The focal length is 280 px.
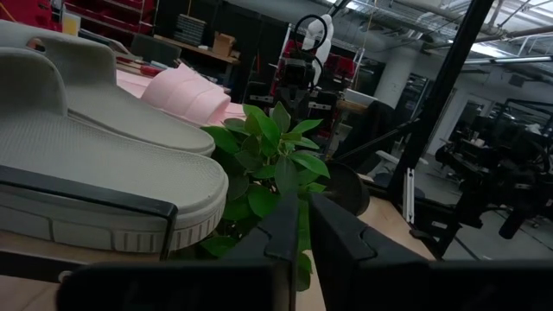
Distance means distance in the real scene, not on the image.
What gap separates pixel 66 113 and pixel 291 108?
14.64 inches

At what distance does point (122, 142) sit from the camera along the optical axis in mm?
210

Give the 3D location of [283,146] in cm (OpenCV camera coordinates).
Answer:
(0.5, -1.2, 28.1)

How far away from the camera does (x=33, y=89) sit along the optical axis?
0.649 feet

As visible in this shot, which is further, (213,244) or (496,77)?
(496,77)

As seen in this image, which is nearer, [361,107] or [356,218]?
[356,218]

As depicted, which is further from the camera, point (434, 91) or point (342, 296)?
point (434, 91)

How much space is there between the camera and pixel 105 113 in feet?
0.784

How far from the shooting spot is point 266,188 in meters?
0.273

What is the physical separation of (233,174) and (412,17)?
5.401 metres

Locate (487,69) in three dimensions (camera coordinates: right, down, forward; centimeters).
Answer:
(344.8, -146.1, 455.1)

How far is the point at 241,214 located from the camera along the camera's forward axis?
0.260 meters

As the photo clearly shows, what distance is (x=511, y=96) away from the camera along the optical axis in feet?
14.685

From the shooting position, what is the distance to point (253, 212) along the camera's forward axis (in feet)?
0.840

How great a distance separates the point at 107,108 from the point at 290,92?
0.377 metres

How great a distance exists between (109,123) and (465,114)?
555.0cm

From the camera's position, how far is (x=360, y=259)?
5.9 centimetres

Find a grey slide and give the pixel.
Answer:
(95,164)
